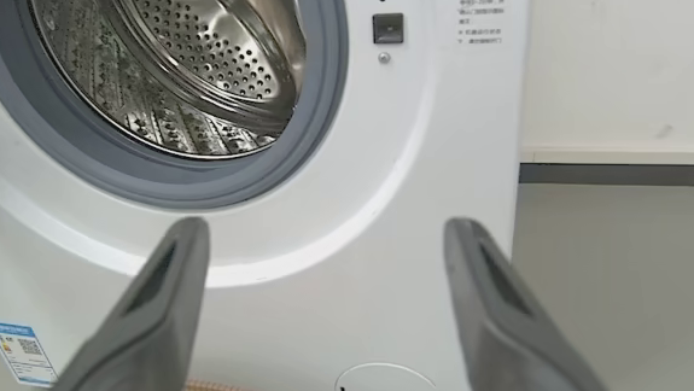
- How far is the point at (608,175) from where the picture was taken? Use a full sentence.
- The picture puts the point at (608,175) at a depth of 108.4 cm.
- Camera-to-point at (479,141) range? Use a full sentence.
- In this image, the depth of the point at (479,141) is roughly 45.3 cm.
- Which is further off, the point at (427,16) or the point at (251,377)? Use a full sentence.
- Given the point at (427,16) and the point at (251,377), the farther one from the lens is the point at (251,377).
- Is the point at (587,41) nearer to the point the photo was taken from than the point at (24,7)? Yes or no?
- No.
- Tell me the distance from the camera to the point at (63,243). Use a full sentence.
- The distance from the camera to the point at (63,243) is 59.9 cm.
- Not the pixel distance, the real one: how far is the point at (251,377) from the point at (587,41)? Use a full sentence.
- distance from the point at (251,377) to the point at (587,41) is roughly 73.3 cm
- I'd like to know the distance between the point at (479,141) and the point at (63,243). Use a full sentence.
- A straight line from the point at (479,141) to the point at (63,243) would be 42.7 cm long.
